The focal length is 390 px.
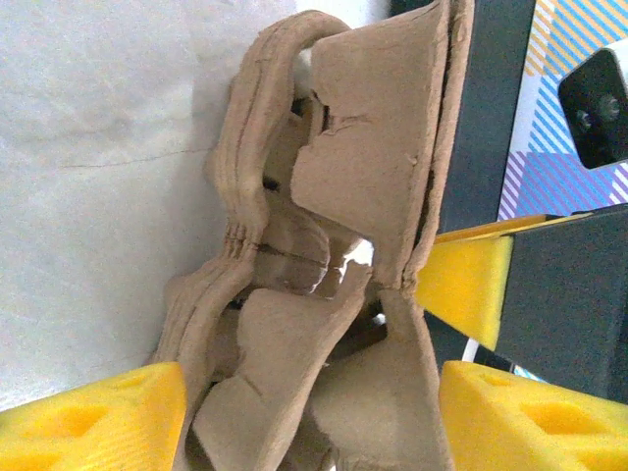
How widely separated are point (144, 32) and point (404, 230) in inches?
5.55

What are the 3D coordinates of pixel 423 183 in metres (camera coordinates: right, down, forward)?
(0.031, -0.014, 0.105)

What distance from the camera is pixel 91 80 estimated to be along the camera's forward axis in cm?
15.2

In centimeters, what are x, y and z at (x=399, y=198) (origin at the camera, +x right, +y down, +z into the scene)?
(2.6, -1.1, 11.1)

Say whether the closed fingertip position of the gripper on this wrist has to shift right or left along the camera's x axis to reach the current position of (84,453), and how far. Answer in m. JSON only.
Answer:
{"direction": "left", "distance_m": 0.033}

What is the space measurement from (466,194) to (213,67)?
0.233 metres

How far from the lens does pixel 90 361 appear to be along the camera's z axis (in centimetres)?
17.3

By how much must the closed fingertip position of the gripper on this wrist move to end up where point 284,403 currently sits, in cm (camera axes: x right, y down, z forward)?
(-0.8, 1.5, 2.3)

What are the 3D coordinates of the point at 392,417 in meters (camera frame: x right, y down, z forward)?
(0.025, 0.053, 0.112)

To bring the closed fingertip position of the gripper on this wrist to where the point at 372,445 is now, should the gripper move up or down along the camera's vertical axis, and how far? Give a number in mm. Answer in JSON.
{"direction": "down", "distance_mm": 29}

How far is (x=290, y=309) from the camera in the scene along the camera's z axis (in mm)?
131

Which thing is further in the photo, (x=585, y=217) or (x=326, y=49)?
(x=326, y=49)

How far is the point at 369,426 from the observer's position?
0.117 meters

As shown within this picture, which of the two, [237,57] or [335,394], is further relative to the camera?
[237,57]

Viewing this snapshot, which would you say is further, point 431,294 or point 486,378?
point 431,294

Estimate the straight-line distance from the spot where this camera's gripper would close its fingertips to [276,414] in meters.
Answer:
0.032

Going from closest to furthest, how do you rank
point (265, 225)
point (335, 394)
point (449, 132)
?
1. point (449, 132)
2. point (335, 394)
3. point (265, 225)

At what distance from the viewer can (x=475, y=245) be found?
0.118m

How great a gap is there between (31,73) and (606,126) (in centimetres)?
21.3

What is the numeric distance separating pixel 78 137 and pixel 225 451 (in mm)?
130

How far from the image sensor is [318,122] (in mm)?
140

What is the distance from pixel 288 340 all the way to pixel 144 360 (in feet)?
0.356

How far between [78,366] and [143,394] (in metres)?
0.122

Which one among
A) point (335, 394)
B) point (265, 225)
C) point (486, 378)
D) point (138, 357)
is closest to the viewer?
point (486, 378)

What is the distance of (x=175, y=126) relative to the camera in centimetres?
18.3

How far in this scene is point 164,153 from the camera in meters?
0.182

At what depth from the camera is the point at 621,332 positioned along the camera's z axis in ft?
0.351
